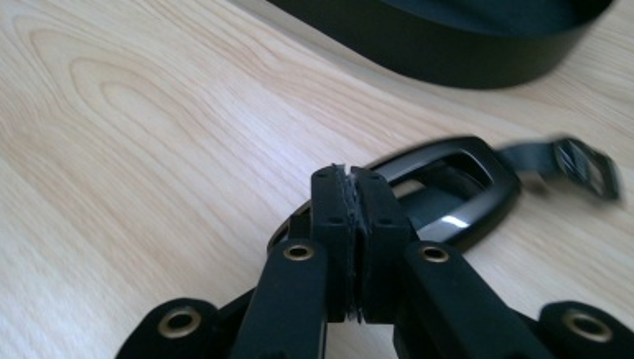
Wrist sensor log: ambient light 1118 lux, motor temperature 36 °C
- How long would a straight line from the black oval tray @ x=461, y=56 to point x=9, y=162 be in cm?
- 18.1 centimetres.
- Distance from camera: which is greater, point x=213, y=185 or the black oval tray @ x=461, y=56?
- The black oval tray @ x=461, y=56.
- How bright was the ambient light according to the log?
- 1118 lux
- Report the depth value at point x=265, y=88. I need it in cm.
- 15.8 centimetres.
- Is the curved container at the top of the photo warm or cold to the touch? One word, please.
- Unknown
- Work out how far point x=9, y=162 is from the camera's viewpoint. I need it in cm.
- 12.8 centimetres.
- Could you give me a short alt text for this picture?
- Black gripper above dark objects on a table
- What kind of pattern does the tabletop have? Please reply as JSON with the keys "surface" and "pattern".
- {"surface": "tabletop", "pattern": "wood grain"}
